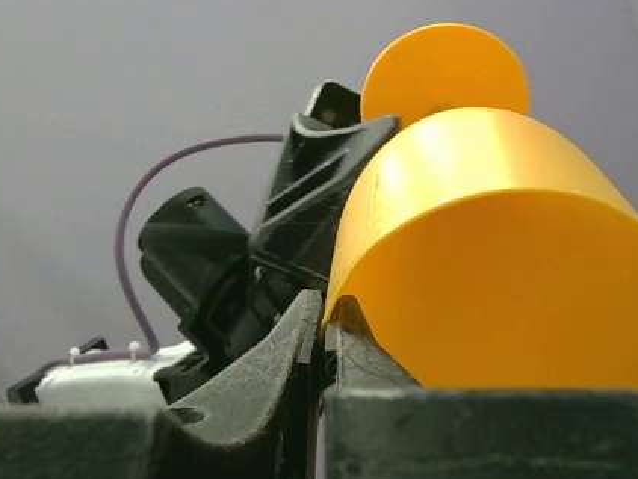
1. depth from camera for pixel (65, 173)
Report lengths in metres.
0.781 m.
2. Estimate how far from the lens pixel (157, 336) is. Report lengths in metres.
0.816 m.
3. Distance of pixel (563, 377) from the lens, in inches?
6.1 in.
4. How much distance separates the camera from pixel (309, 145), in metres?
0.277 m.
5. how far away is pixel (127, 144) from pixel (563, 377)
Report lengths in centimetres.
71.9 cm.
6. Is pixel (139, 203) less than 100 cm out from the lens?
Yep.
